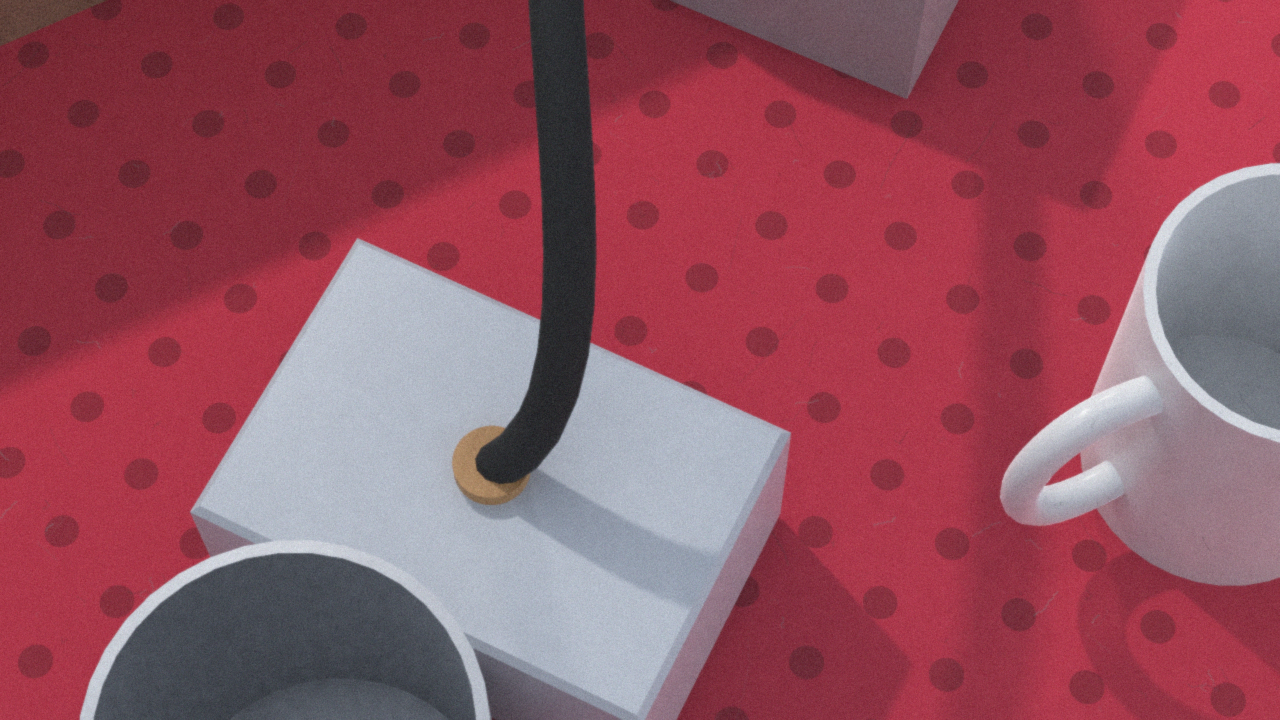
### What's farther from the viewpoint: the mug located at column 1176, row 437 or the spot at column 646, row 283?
the spot at column 646, row 283

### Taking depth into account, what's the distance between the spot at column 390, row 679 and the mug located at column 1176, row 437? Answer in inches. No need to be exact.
approximately 8in

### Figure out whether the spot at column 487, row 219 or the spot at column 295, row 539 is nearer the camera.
the spot at column 295, row 539

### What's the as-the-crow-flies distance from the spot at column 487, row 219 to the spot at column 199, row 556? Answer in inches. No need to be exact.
approximately 5in

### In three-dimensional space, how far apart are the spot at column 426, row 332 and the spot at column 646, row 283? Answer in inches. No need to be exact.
approximately 4in

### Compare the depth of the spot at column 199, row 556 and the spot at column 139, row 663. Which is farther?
the spot at column 199, row 556

